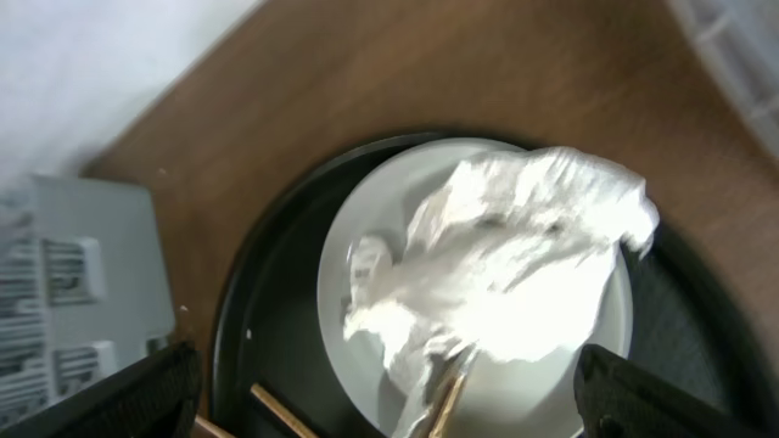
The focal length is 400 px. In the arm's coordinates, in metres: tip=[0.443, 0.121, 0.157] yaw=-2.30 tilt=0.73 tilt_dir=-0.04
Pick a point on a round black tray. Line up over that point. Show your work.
Round black tray: at (694, 347)
Spot straight below the gripper: (497, 314)
Gap right in the picture ≈ 0.082 m
Gap up in the picture ≈ -0.015 m
Picture right, in the arm's axes = (cos(yaw), sin(yaw)) = (cos(-2.30), sin(-2.30)) = (-0.666, -0.746)
Picture up, in the arm's axes = (-sin(yaw), cos(yaw)) = (0.746, -0.666)
Move = gap right × picture right + gap up × picture up = 0.082 × (-0.666, -0.746) + (-0.015) × (0.746, -0.666) = (-0.066, -0.051) m
Goal = tip + move = (0.443, 0.121) + (-0.066, -0.051) = (0.377, 0.070) m
Length of the move = √((-0.066)² + (-0.051)²) = 0.083 m
Lined up to begin with (within 0.02 m)? 0.083 ≥ 0.02, so no
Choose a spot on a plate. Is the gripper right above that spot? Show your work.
Plate: at (517, 403)
Spot straight below the gripper: (497, 314)
Gap right in the picture ≈ -0.002 m
Gap up in the picture ≈ -0.055 m
Picture right, in the arm's axes = (cos(yaw), sin(yaw)) = (cos(-2.30), sin(-2.30)) = (-0.666, -0.746)
Picture up, in the arm's axes = (-sin(yaw), cos(yaw)) = (0.746, -0.666)
Move = gap right × picture right + gap up × picture up = -0.002 × (-0.666, -0.746) + (-0.055) × (0.746, -0.666) = (-0.040, 0.038) m
Goal = tip + move = (0.443, 0.121) + (-0.040, 0.038) = (0.403, 0.159) m
Length of the move = √((-0.040)² + 0.038²) = 0.055 m
Lined up (within 0.02 m)? 0.055 ≥ 0.02, so no
